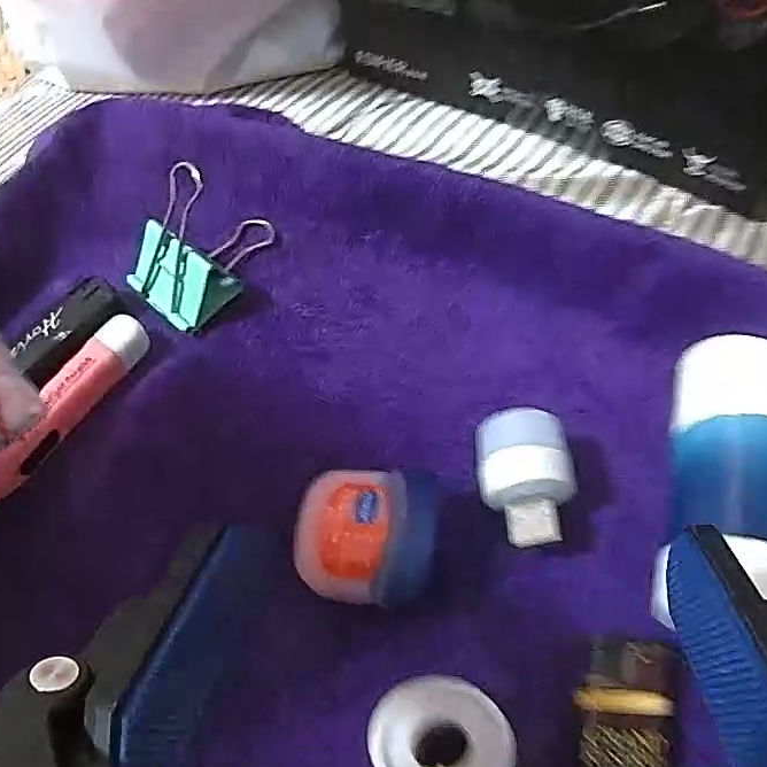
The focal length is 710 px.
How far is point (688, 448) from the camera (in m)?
0.172
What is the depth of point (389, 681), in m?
0.161
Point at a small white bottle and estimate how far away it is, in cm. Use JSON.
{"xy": [444, 741], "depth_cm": 12.8}
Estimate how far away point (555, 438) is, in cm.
18.1
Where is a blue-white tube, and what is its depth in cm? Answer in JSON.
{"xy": [737, 454], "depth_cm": 16.1}
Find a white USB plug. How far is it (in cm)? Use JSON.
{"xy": [525, 471], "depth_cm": 17.3}
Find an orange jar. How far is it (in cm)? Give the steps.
Pixel: (364, 534)
Edges: (294, 533), (435, 541)
Apparent span = √((435 - 294)² + (541 - 533)²) = 141 px
True span ≈ 3.5 cm
Distance from the camera = focal length · true span / apparent span = 710 · 3.5 / 141 = 17.6 cm
